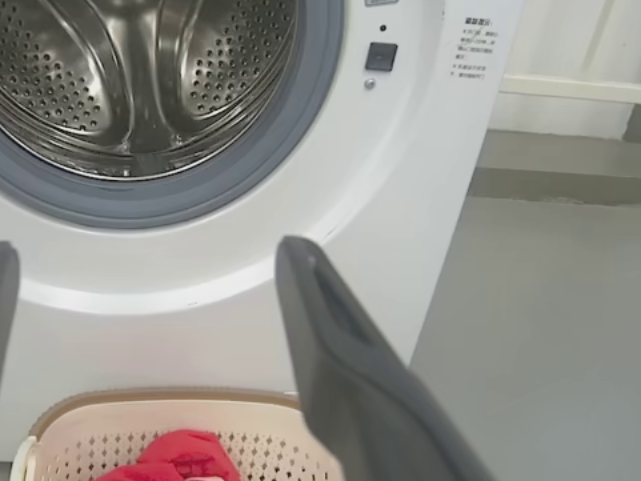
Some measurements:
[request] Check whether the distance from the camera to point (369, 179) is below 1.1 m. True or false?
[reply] true
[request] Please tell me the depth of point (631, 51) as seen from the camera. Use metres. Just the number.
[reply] 1.845
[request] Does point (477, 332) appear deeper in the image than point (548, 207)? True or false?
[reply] false
